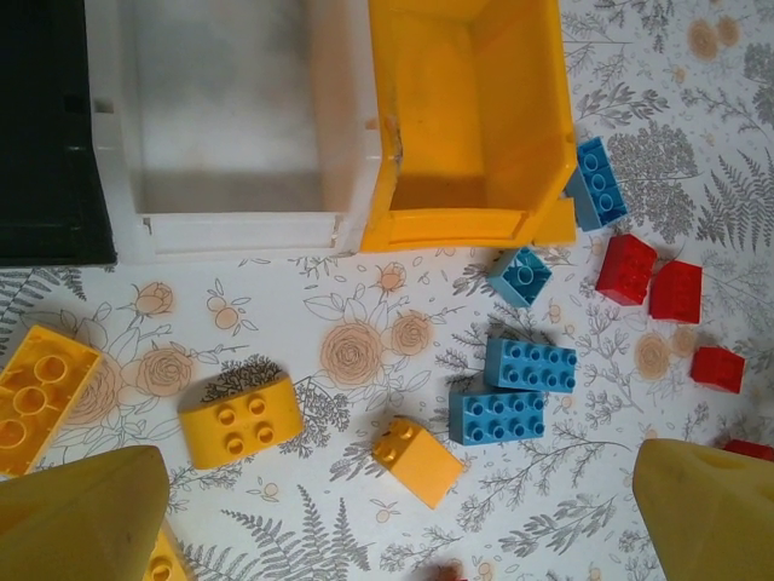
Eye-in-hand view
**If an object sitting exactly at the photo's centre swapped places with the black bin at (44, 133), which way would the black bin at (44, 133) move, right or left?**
right

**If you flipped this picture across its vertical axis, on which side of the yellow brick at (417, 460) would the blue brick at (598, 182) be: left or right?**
left

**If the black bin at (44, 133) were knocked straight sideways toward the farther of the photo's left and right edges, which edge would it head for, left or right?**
right

